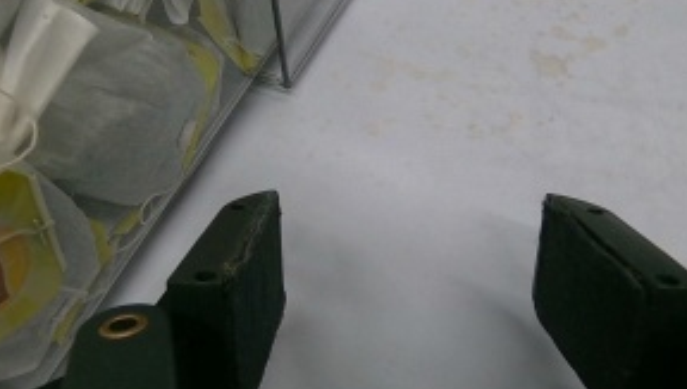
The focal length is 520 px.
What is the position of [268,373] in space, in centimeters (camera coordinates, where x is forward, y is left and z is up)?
(10.7, 1.6, -3.7)

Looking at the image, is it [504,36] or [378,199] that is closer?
[378,199]

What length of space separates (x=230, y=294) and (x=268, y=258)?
0.064 ft

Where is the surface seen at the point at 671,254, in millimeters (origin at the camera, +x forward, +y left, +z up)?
(119, -78, -14)

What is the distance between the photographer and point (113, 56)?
9.7 cm

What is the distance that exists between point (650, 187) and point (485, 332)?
0.061 meters

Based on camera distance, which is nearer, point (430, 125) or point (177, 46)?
point (177, 46)

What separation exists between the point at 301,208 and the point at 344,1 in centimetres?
8.3

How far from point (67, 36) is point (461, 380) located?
9.4cm

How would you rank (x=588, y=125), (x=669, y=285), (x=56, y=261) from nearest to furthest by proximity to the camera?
1. (x=669, y=285)
2. (x=56, y=261)
3. (x=588, y=125)

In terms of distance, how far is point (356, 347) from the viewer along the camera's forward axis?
0.356 ft

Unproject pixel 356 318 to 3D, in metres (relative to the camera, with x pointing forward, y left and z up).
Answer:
(0.112, -0.003, -0.027)

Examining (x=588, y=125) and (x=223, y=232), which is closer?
(x=223, y=232)

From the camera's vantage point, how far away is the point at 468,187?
0.131 m

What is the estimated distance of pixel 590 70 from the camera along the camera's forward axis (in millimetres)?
154

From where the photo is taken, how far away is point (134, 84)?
10.3 centimetres

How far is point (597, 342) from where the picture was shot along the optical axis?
0.250 feet

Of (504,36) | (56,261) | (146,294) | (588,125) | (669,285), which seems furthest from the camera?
(504,36)

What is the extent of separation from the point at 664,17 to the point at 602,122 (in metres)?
0.056

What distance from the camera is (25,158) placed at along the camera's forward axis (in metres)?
0.085

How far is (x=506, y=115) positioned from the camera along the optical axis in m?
0.144

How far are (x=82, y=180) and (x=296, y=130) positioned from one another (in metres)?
0.059

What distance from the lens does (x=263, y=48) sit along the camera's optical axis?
5.61 inches
